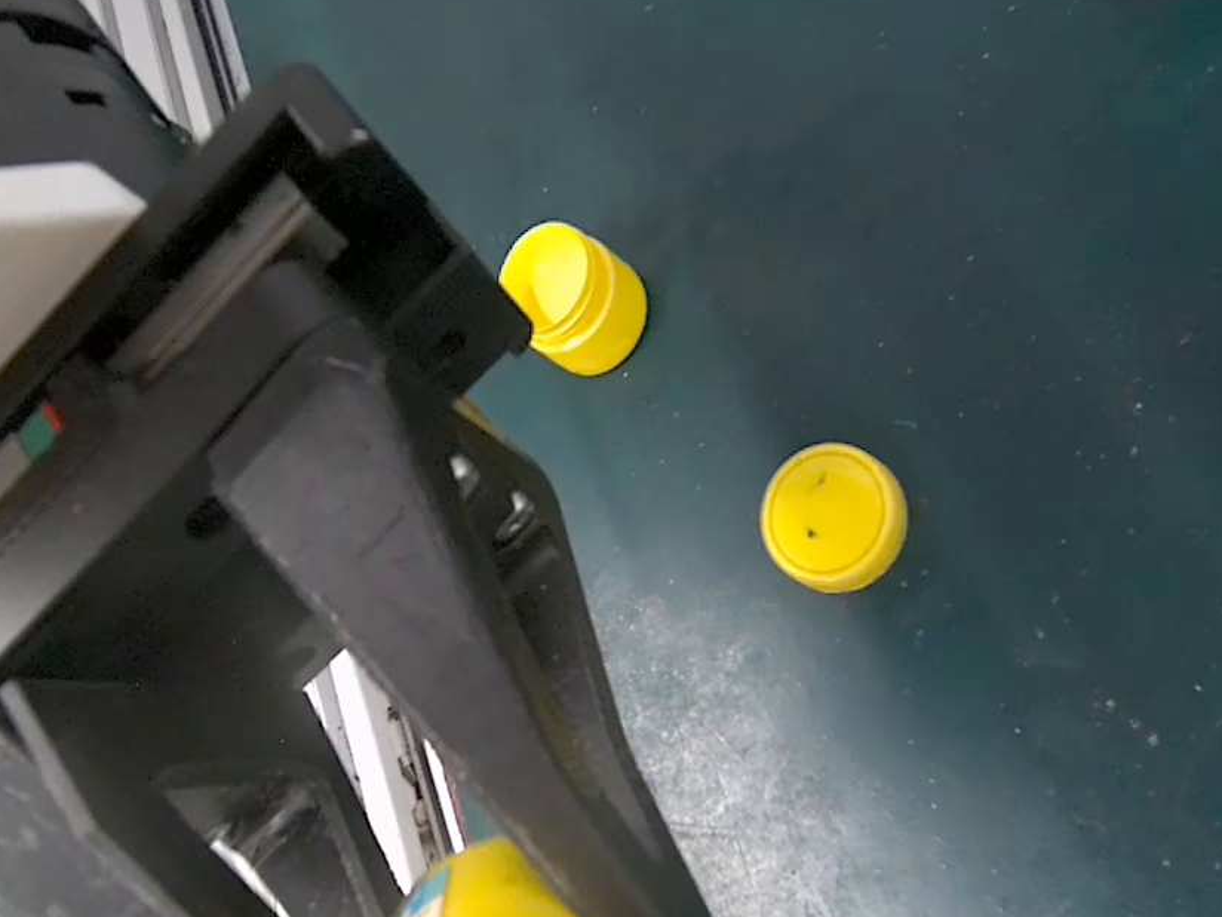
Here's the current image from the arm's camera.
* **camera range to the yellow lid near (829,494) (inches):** 10
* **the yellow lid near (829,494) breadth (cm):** 3
